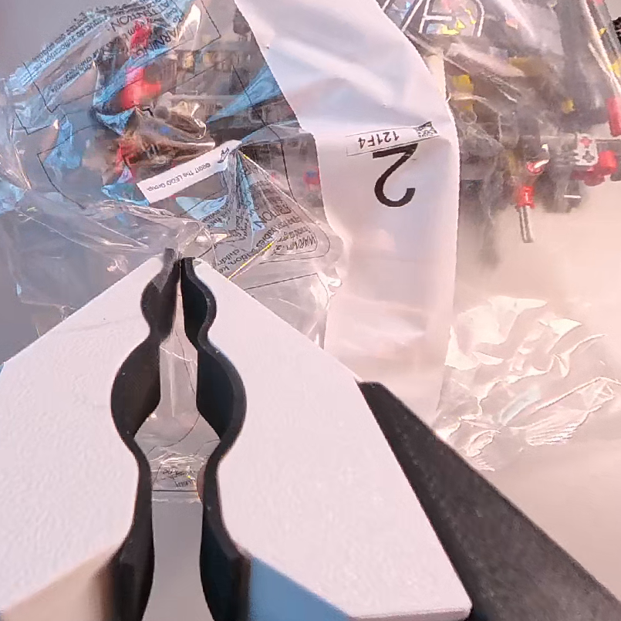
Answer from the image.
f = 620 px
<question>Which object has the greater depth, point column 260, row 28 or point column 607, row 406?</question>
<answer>point column 607, row 406</answer>
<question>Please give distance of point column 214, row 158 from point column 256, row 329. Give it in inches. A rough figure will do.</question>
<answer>3</answer>
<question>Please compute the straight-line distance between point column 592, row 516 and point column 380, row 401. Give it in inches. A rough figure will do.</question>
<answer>8</answer>
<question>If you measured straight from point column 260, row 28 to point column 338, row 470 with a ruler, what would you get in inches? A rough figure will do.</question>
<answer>6</answer>
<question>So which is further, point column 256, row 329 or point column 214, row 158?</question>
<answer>point column 214, row 158</answer>
